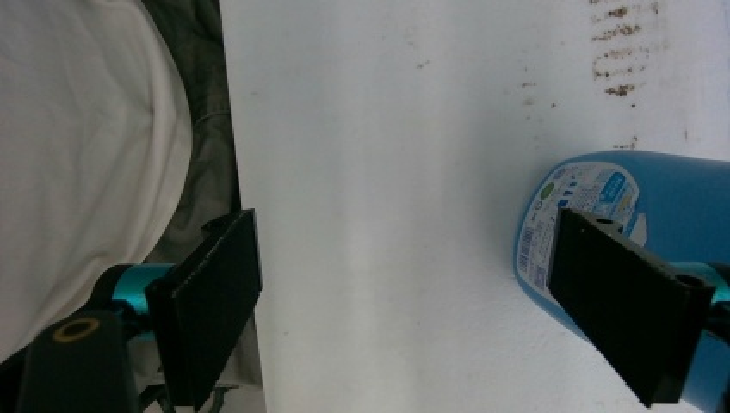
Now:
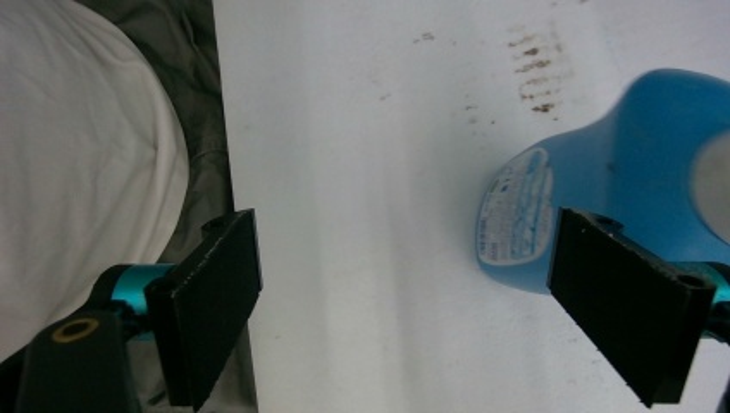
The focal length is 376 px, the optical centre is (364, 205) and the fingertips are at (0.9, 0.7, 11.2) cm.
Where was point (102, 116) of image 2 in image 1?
[84, 78]
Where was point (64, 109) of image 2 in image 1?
[32, 74]
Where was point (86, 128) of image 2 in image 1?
[62, 96]
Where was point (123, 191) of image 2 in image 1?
[115, 168]
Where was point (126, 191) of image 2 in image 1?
[119, 167]
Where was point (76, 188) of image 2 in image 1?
[54, 173]
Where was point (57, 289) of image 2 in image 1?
[44, 284]
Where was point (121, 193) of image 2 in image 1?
[113, 170]
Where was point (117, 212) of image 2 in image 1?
[110, 191]
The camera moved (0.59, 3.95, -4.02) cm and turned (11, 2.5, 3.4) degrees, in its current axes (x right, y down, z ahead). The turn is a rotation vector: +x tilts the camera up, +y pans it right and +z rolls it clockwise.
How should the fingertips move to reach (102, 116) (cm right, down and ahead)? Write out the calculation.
In image 1: (84, 78)
Lens distortion: small
With the camera's turn undone = (84, 78) rotated by (-11, -2.5, -3.4) degrees = (65, 168)
Parallax in y = 168 - 116 = 52 px
Pixels from centre = 168 - 205 = -37 px
Depth = (focal length * move down - pixels from centre * move ahead) / parallax = (376 * 3.95 - (-37) * (-4.02)) / 52 = (1485.2 - 148.74) / 52 = 1336.46 / 52 = 25.7 cm
Right of the camera ≈ -18.1 cm
Down from the camera ≈ -6.2 cm
From the fingertips = (right, down, depth) - fingertips = (-18.1, -6.2, 25.7) - (0.9, 0.7, 11.2) = (-19.0, -6.9, 14.5) cm
Would the fingertips close on that exact spot? no
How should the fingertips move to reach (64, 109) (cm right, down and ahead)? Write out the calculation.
In image 1: (32, 74)
Lens distortion: small
With the camera's turn undone = (32, 74) rotated by (-11, -2.5, -3.4) degrees = (12, 167)
Parallax in y = 167 - 109 = 58 px
Pixels from centre = 167 - 205 = -38 px
Depth = (focal length * move down - pixels from centre * move ahead) / parallax = (376 * 3.95 - (-38) * (-4.02)) / 58 = (1485.2 - 152.76) / 58 = 1332.44 / 58 = 23.0 cm
Right of the camera ≈ -18.6 cm
Down from the camera ≈ -6.0 cm
From the fingertips = (right, down, depth) - fingertips = (-18.6, -6.0, 23.0) - (0.9, 0.7, 11.2) = (-19.5, -6.7, 11.8) cm
Would the fingertips close on that exact spot? no
